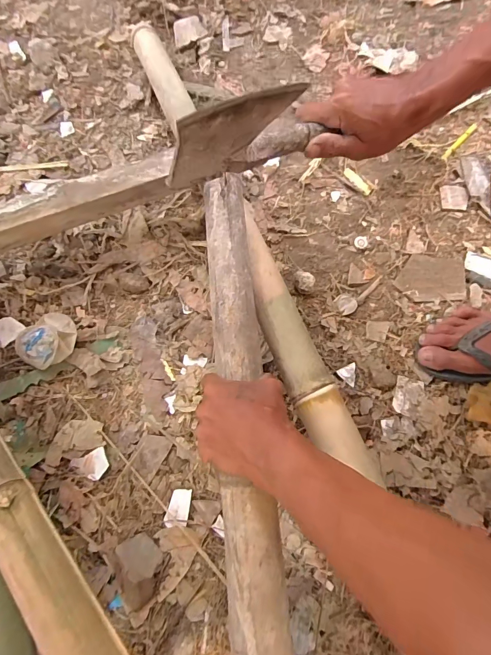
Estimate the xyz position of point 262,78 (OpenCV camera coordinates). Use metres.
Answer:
(0.036, -0.524, 0.756)

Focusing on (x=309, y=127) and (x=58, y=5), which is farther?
(x=58, y=5)

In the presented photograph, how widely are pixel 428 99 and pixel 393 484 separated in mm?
463

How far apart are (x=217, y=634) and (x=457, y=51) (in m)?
0.698

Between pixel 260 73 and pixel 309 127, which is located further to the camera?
pixel 260 73

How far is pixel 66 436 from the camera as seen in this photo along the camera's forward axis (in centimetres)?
54.1

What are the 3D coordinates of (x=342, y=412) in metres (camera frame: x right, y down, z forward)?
(0.120, 0.104, 0.444)

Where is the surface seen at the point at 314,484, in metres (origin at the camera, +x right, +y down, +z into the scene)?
(0.054, 0.122, 0.281)

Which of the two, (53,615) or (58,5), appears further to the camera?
(58,5)

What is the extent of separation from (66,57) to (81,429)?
2.718ft

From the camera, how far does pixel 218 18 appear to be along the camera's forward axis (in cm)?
81.0

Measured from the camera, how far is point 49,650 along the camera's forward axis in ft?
1.056

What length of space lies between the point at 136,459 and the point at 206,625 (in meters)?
0.219

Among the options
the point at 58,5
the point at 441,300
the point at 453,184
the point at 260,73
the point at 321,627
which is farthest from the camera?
the point at 58,5

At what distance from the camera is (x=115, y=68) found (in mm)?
790

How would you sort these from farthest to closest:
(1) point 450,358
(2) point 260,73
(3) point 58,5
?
(3) point 58,5
(2) point 260,73
(1) point 450,358

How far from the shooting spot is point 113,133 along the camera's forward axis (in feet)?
2.405

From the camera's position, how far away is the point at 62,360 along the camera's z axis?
0.562 meters

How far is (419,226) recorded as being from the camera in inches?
25.10

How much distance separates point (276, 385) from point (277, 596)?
0.662 feet

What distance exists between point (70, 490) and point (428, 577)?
0.485 metres

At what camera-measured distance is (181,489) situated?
51.5 centimetres

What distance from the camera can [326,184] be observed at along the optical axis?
2.221 feet
